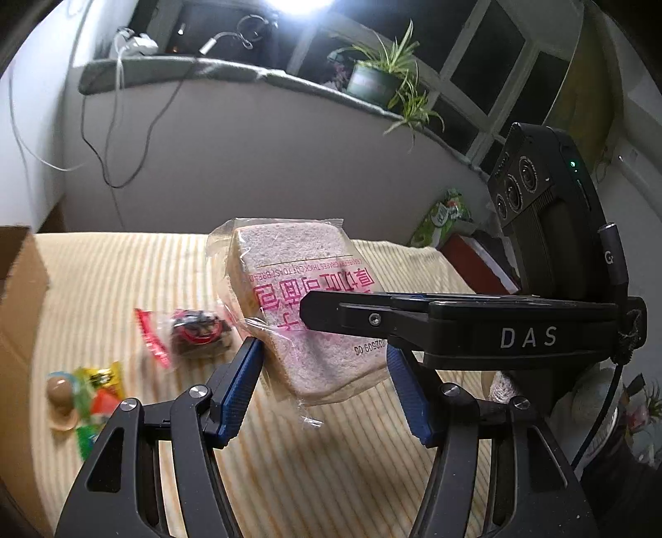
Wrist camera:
Q1. Say the depth of the potted plant at (381, 79).
A1. 20.0 inches

Q2. Camera-to-red-ended dark snack packet at (188, 331) range?
A2. 5.9 inches

Q3. Please give distance of the spot at (384, 413) from the spot at (478, 172).
A3. 38.7 inches

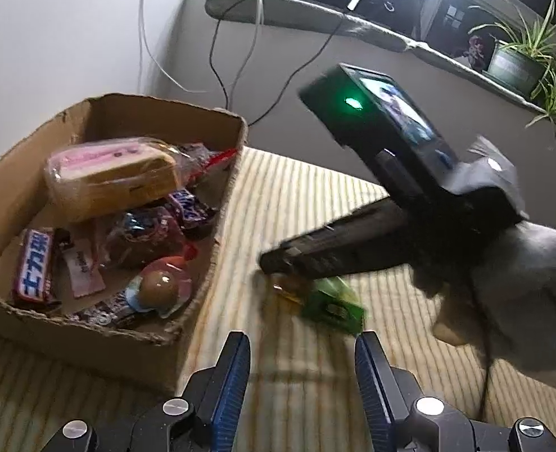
Q4. Say the depth of the blue-and-white chocolate bar at (35, 267).
A4. 6.8 inches

Q5. Camera-to-spot at (371, 217) range?
A5. 6.7 inches

Q6. Please give distance of the blue-and-white chocolate bar at (35, 267) from the spot at (206, 127).
A6. 8.5 inches

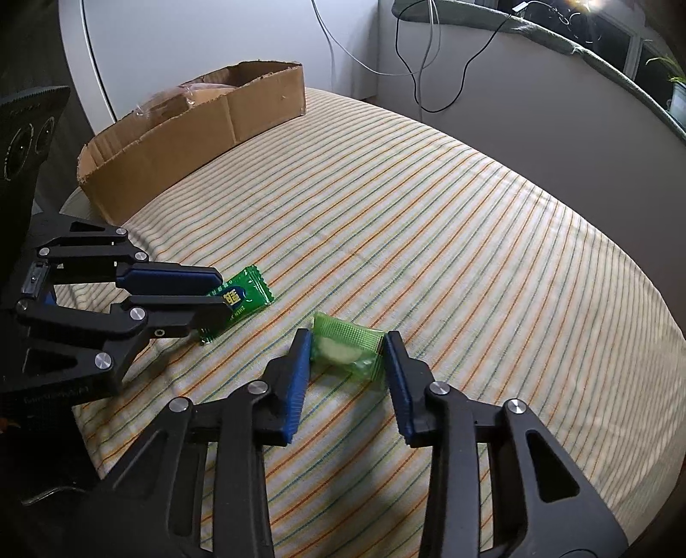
Q7. Say the depth of the light green candy at (345, 350).
A7. 4.5 inches

Q8. Camera-to-spot at (540, 127) range?
A8. 14.3 inches

Q9. Please give distance of the light green candy at (345, 350) from the spot at (361, 105).
A9. 11.6 inches

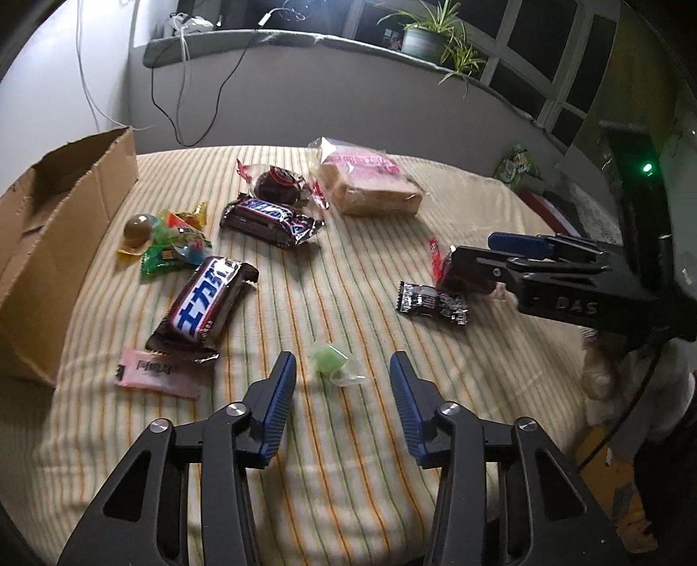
Q10. Say the depth of the spot at (150, 131).
A10. 17.9 inches

Q11. Camera-to-spot at (295, 307) range?
A11. 6.3 inches

Q12. Please give distance of the spot at (228, 195) from the spot at (150, 131).
A12. 21.3 inches

